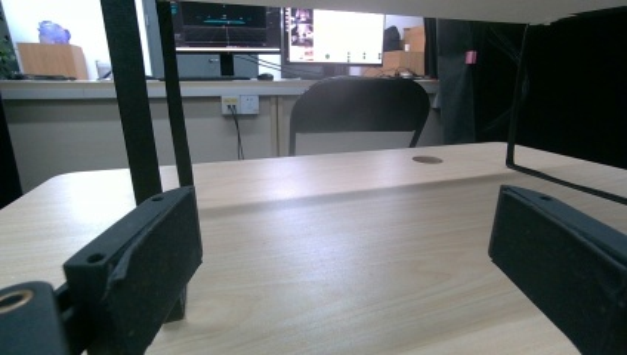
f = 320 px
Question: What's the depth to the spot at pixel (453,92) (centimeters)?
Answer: Roughly 145.3 cm

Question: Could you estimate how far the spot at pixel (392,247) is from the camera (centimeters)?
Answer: Roughly 26.5 cm

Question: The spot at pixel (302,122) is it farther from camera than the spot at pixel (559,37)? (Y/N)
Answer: N

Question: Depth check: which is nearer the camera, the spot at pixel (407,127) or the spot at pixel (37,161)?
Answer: The spot at pixel (407,127)

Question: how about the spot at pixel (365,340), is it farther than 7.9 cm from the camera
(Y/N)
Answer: Y

